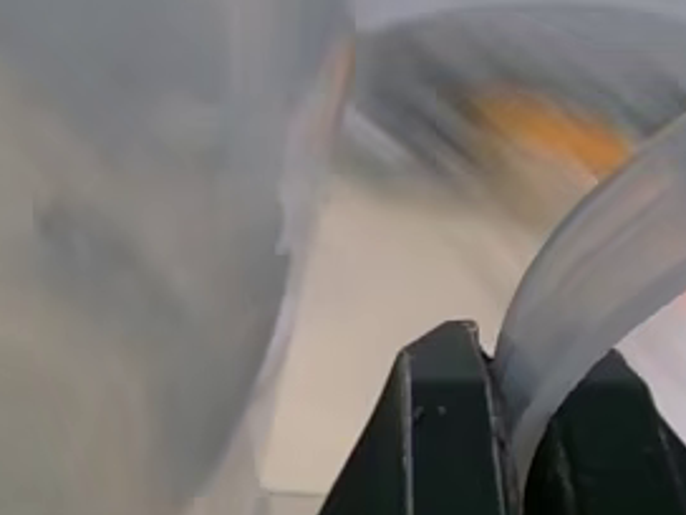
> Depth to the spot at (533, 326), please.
Looks like 8.4 cm.
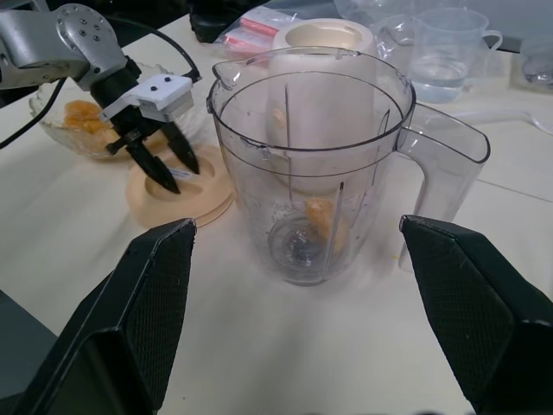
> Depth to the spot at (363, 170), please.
Looks like 17.9 cm.
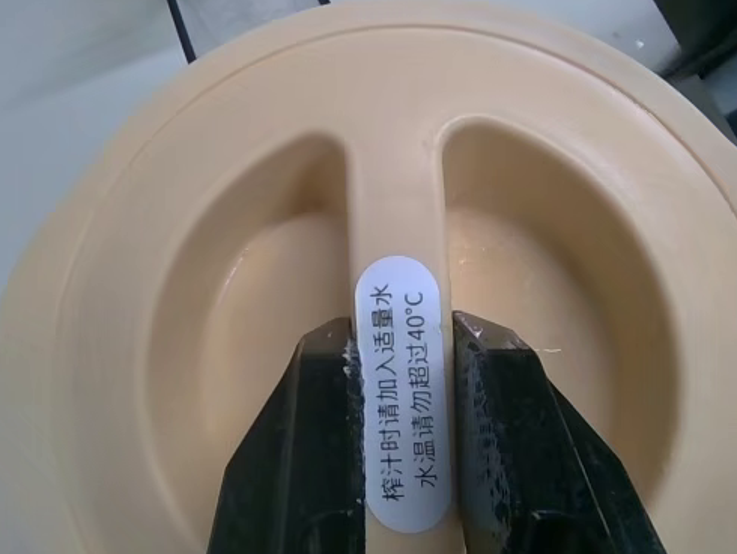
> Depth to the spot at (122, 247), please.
Looks like 10.5 cm.
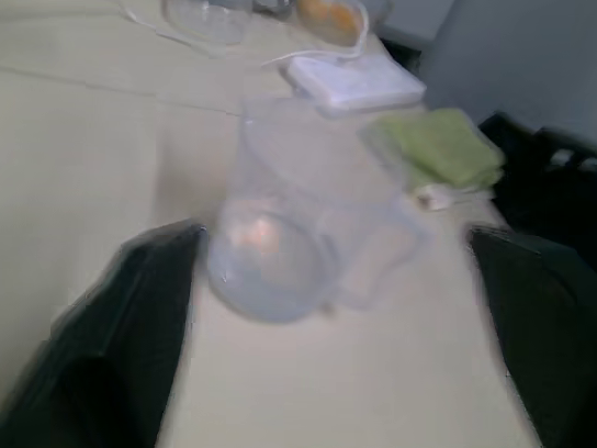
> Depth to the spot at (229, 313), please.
Looks like 25.5 cm.
